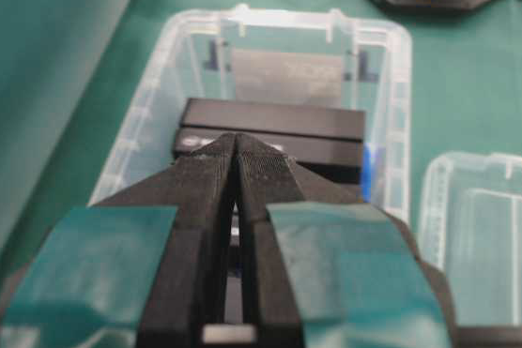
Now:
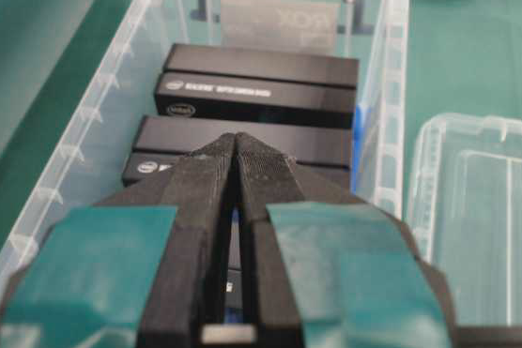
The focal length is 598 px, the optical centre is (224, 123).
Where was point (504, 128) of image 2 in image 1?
[509, 166]
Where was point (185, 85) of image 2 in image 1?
[201, 141]
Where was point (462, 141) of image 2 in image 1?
[468, 178]
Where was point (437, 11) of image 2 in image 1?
[441, 44]
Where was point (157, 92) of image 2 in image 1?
[175, 148]
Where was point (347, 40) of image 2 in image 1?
[354, 92]
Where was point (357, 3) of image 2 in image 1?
[362, 55]
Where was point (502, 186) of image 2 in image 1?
[507, 222]
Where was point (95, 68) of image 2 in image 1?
[112, 110]
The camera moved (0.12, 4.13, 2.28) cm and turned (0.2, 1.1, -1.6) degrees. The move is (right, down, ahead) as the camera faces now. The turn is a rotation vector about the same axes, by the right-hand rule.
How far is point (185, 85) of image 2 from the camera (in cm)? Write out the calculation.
Same point in image 1: (201, 141)
Lens distortion: small
Corrected for the turn = (201, 141) rotated by (-0.2, -1.1, 1.6) degrees = (189, 142)
Disparity in y = 142 - 85 = 57 px
Pixels from centre = 142 - 123 = 19 px
Depth = (focal length × move down - pixels from centre × move ahead) / disparity = (598 × 4.13 - 19 × 2.28) / 57 = (2469.74 - 43.32) / 57 = 2426.42 / 57 = 42.6 cm
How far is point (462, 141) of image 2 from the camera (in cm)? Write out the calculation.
Same point in image 1: (468, 178)
Lens distortion: small
Corrected for the turn = (468, 178) rotated by (-0.2, -1.1, 1.6) degrees = (453, 186)
Disparity in y = 186 - 141 = 45 px
Pixels from centre = 186 - 123 = 63 px
Depth = (focal length × move down - pixels from centre × move ahead) / disparity = (598 × 4.13 - 63 × 2.28) / 45 = (2469.74 - 143.64) / 45 = 2326.1 / 45 = 51.7 cm
